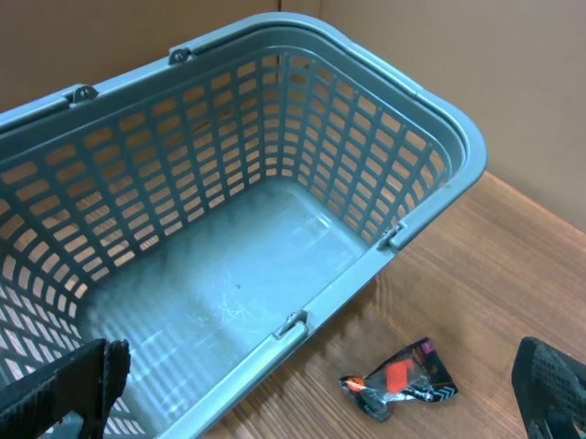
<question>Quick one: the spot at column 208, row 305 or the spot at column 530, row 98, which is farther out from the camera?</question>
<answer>spot at column 530, row 98</answer>
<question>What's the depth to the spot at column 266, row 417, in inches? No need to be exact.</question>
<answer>18</answer>
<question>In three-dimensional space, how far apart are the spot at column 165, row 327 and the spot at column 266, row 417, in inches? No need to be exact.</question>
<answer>6</answer>
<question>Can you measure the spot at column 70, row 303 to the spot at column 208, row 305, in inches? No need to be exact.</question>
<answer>6</answer>
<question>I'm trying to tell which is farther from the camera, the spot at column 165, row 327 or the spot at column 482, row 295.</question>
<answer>spot at column 482, row 295</answer>
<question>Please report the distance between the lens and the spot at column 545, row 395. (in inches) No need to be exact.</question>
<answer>3</answer>
